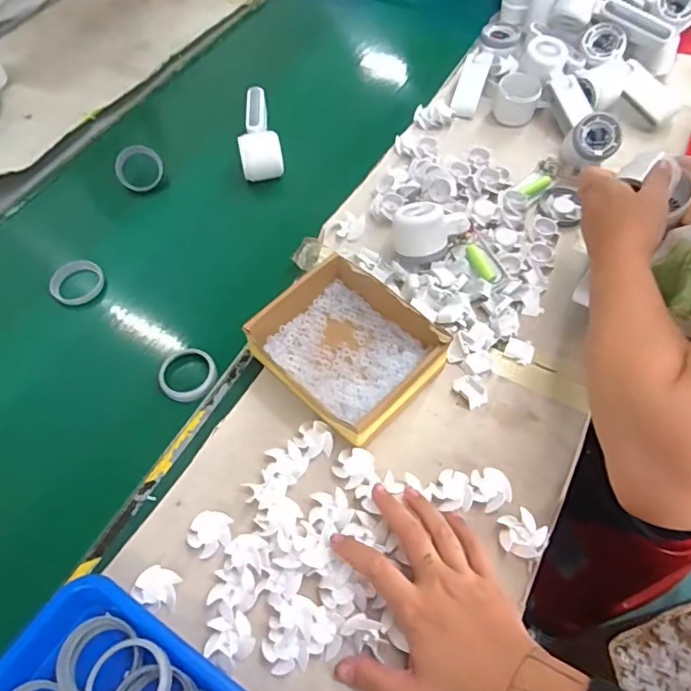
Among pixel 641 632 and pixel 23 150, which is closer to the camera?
pixel 23 150

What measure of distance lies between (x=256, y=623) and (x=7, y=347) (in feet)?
1.415

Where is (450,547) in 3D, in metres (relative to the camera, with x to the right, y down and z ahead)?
(0.085, 0.164, 0.427)

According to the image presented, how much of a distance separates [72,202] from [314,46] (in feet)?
1.795

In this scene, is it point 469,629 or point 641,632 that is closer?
point 469,629

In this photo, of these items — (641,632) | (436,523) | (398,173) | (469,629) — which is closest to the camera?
(469,629)

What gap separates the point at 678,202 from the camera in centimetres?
55.2

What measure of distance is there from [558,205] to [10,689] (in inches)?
29.32

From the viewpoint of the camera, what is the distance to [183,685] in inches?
15.66

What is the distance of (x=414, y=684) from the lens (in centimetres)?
38.6

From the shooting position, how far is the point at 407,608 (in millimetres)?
400

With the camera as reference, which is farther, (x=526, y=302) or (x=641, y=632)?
(x=641, y=632)

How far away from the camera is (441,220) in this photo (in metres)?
0.599

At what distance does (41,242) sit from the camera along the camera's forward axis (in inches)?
27.05

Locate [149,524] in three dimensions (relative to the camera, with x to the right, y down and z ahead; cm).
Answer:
(-17.7, 16.1, 47.6)

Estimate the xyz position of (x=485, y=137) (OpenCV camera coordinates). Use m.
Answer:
(0.206, -0.307, 0.778)

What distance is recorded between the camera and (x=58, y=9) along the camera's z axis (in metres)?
1.072

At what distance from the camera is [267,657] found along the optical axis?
41.4 cm

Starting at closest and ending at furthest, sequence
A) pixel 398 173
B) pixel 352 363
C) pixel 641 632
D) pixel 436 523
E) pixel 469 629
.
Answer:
1. pixel 469 629
2. pixel 436 523
3. pixel 352 363
4. pixel 398 173
5. pixel 641 632

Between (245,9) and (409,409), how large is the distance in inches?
34.90

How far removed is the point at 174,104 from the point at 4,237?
34.6 centimetres

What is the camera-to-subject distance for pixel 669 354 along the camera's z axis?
0.354 m

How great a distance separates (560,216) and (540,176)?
72 mm
